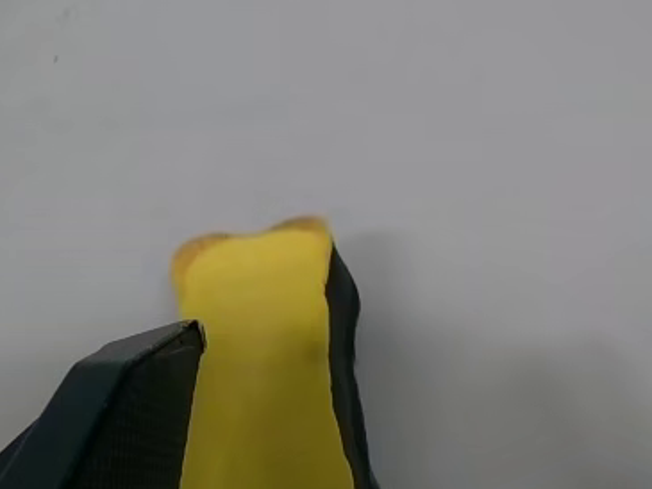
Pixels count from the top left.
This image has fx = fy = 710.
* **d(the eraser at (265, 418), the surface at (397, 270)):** 0.051 metres.
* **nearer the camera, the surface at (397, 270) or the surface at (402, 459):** The surface at (402, 459).
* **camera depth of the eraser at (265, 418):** 0.124 metres.
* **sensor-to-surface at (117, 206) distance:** 0.186 metres.
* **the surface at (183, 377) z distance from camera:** 0.095 metres.
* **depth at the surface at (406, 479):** 0.128 metres.
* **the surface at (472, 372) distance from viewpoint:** 0.139 metres.
